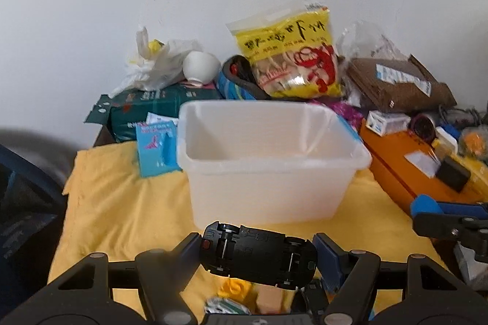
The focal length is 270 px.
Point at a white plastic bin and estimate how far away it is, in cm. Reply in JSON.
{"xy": [258, 162], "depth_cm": 32.5}
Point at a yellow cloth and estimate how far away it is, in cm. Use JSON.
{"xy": [120, 215], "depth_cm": 38.9}
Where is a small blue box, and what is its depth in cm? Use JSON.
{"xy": [162, 162], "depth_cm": 47.1}
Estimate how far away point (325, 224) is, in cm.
43.7
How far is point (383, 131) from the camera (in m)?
0.528
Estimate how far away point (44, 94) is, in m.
0.610
